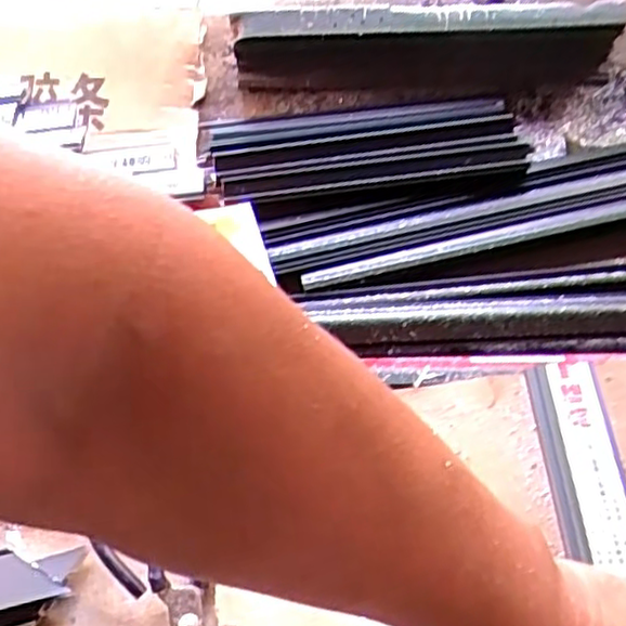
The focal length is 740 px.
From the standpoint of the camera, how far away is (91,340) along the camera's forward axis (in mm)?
165

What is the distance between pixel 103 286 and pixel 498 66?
0.636m

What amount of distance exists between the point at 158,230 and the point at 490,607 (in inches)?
7.36

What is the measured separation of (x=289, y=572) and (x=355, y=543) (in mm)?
24

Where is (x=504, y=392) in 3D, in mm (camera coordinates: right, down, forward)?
(135, 56, 521)

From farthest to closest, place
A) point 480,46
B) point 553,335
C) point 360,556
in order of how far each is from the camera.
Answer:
point 480,46, point 553,335, point 360,556

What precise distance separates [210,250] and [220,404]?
39mm

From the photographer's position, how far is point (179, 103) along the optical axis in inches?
28.60

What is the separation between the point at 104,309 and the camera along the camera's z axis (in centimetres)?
16.5

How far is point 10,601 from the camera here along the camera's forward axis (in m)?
0.473

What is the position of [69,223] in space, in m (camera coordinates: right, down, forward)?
(-0.053, -0.019, 0.160)

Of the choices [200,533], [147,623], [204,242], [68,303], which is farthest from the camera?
[147,623]

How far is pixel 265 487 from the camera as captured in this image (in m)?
0.203

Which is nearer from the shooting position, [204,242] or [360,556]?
[204,242]

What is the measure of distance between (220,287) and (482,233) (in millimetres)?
481

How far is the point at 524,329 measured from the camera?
1.834ft

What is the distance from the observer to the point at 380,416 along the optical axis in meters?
0.229

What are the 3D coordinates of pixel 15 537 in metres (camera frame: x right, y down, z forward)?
(-0.211, 0.159, 0.525)

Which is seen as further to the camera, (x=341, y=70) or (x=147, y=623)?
(x=341, y=70)

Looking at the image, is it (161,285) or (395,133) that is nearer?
(161,285)

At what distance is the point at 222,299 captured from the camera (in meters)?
0.182

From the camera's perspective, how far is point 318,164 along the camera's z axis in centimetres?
65.3

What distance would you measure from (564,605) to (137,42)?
670 millimetres
